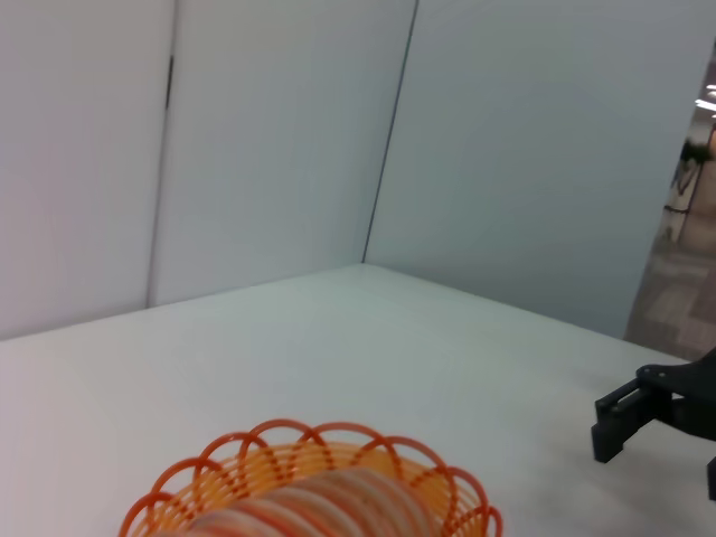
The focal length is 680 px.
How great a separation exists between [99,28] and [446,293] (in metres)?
0.505

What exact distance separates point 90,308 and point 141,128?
0.145 meters

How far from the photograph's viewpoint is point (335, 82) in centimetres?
74.6

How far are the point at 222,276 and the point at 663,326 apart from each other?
2631mm

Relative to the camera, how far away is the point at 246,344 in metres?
0.547

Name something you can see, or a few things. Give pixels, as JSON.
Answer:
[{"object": "basket", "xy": [225, 464]}]

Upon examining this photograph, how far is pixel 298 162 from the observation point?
724 mm

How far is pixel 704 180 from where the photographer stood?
318.4 centimetres

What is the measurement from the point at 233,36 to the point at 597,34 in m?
0.475

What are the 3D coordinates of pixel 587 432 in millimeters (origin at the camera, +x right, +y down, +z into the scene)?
(175, 118, 506)

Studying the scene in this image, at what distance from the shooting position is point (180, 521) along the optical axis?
0.275 meters

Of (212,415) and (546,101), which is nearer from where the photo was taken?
(212,415)

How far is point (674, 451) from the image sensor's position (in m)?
0.500

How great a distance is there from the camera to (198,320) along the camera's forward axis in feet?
1.908

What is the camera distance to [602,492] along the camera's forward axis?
0.419 meters

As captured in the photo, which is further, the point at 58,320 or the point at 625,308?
the point at 625,308

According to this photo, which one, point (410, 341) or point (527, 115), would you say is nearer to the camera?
point (410, 341)

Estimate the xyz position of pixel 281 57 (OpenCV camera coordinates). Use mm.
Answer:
(-66, -204, 650)
